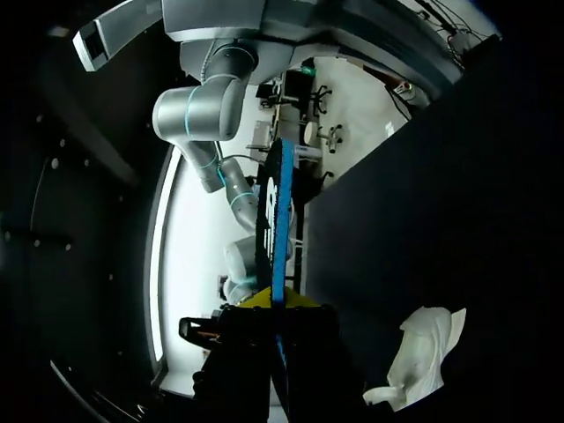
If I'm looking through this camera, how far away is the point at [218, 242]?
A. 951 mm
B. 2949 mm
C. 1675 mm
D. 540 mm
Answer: B. 2949 mm
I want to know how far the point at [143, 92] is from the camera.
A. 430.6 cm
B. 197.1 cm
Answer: B. 197.1 cm
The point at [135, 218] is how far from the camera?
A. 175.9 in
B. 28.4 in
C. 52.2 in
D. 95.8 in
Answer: D. 95.8 in
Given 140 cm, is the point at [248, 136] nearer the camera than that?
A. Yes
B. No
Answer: B. No
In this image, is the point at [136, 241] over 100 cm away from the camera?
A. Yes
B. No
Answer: A. Yes
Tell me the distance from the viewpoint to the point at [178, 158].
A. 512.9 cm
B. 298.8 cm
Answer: B. 298.8 cm
